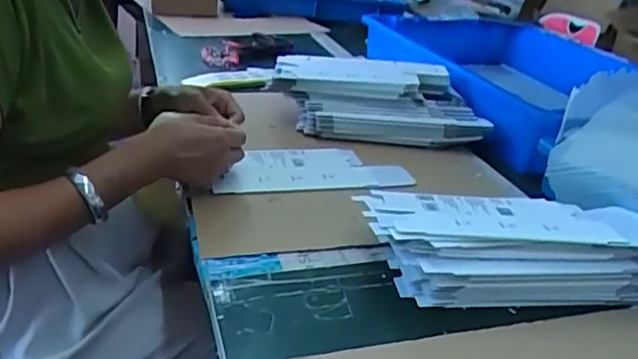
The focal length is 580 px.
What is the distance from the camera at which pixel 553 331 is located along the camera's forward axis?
53.6 centimetres

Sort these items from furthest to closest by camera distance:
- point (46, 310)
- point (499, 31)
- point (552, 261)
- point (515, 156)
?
1. point (499, 31)
2. point (515, 156)
3. point (46, 310)
4. point (552, 261)

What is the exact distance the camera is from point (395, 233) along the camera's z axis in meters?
0.539

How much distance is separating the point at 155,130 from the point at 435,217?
32.5 cm

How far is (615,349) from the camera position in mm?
518

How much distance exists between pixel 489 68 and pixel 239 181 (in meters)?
0.902

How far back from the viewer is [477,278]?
538mm

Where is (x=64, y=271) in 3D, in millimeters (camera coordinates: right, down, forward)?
(-297, 107, 681)

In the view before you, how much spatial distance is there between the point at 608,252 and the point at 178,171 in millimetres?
459

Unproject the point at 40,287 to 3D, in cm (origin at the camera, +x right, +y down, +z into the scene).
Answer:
(-32.3, 12.6, 67.7)

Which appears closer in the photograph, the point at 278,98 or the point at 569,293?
the point at 569,293

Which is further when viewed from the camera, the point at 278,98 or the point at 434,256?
the point at 278,98

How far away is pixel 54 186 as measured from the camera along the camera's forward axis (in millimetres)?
577

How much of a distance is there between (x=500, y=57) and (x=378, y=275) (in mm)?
977

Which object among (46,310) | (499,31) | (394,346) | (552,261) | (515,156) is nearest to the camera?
(394,346)

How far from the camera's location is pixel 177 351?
27.95 inches

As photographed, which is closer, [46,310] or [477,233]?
[477,233]

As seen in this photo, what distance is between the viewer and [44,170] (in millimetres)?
634

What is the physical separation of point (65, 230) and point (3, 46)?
18.9cm

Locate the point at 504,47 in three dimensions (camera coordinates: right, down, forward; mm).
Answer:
(439, -314, 1386)

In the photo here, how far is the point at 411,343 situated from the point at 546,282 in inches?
6.01

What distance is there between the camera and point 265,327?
1.674 ft

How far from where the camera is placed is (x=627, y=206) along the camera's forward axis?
638 mm
